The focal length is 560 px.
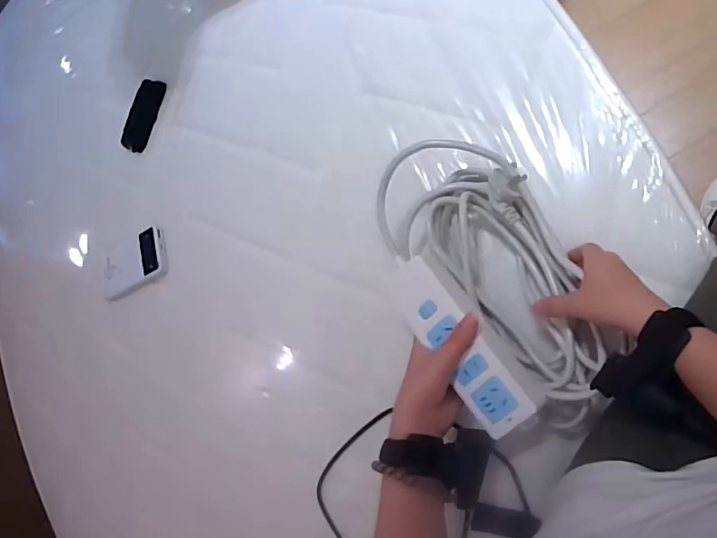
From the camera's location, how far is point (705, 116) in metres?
0.900

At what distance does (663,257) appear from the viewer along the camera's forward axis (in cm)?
46.6

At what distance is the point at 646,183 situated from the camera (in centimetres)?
47.9

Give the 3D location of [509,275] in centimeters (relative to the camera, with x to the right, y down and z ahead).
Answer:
(14.2, 0.7, 51.6)

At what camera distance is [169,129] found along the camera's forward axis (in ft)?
2.522

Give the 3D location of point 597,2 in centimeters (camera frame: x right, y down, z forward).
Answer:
(46.5, -54.0, 96.0)

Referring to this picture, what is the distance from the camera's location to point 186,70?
30.37 inches

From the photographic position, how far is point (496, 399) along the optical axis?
456 mm

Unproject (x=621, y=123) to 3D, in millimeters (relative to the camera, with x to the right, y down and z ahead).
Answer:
(257, -144, 495)

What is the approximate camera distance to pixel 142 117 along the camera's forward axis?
2.582 ft

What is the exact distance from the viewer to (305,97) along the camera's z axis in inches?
26.01

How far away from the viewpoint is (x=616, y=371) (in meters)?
0.390
